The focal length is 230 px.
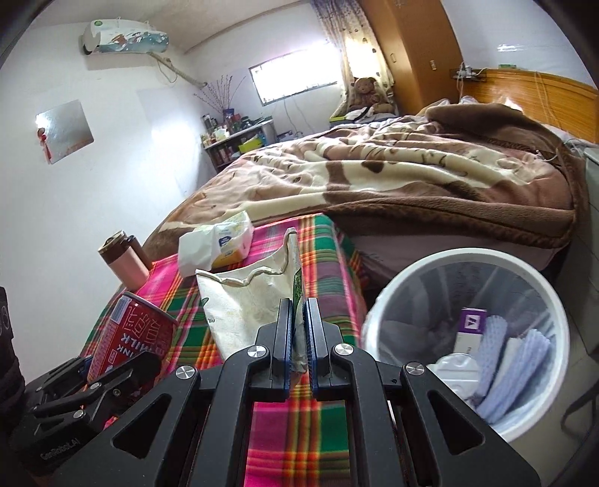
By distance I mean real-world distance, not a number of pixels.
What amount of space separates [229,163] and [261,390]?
103.59 inches

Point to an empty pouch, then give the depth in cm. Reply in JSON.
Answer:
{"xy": [243, 300], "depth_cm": 13.8}

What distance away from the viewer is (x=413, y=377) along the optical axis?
6.1cm

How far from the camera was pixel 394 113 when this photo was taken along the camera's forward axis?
197.0cm

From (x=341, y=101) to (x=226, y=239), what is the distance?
2488mm

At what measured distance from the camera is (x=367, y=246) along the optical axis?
475mm

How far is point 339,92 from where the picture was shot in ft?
6.956

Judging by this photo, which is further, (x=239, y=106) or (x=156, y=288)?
(x=239, y=106)

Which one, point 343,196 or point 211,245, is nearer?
point 211,245

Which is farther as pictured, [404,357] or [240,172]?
[240,172]

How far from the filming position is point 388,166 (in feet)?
1.937

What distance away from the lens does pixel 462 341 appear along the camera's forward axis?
8.50 inches

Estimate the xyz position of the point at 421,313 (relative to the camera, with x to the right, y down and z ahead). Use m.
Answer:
(0.183, 0.092, 0.284)

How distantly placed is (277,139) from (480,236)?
2.469m

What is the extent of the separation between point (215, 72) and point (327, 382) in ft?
10.165

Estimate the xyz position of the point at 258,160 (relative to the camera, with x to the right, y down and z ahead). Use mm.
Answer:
(-222, -548, 1360)

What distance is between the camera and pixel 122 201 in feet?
4.155

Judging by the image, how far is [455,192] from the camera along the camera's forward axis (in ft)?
1.502

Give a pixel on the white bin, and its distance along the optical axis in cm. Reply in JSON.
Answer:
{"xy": [389, 296], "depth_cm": 23.8}
